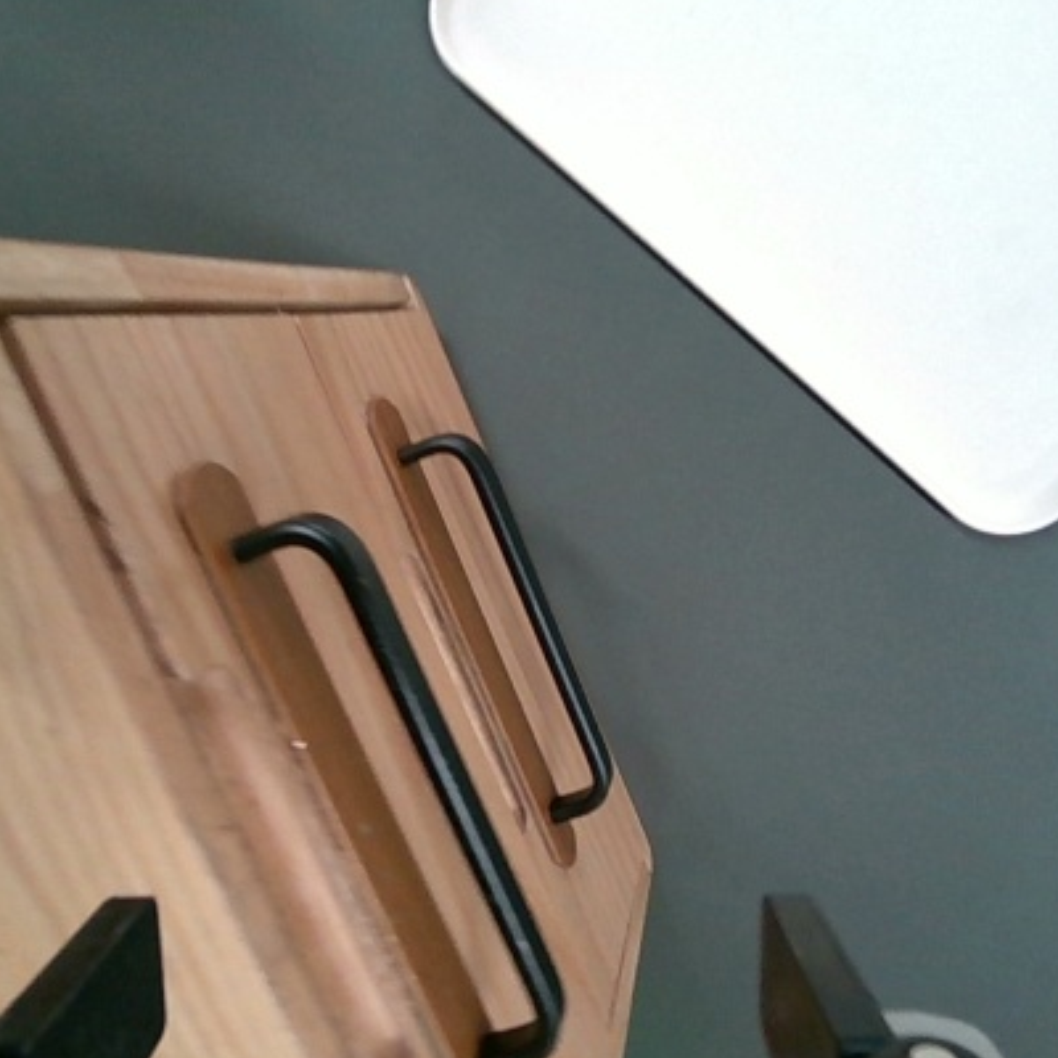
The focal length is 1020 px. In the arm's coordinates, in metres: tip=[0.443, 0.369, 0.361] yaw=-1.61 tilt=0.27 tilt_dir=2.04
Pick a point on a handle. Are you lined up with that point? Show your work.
Handle: at (511, 1051)
Spot straight below the gripper: (673, 482)
Gap right in the image ≈ -0.019 m
Gap up in the image ≈ -0.114 m
Image right, in the arm's axes = (cos(yaw), sin(yaw)) = (cos(-1.61), sin(-1.61)) = (-0.039, -0.999)
Image up, in the arm's axes = (-sin(yaw), cos(yaw)) = (0.999, -0.039)
Move = gap right × image right + gap up × image up = -0.019 × (-0.039, -0.999) + (-0.114) × (0.999, -0.039) = (-0.113, 0.023) m
Goal = tip + move = (0.443, 0.369) + (-0.113, 0.023) = (0.330, 0.392) m
Length of the move = √((-0.113)² + 0.023²) = 0.115 m
Lined up (within 0.02 m)? 0.115 ≥ 0.02, so no
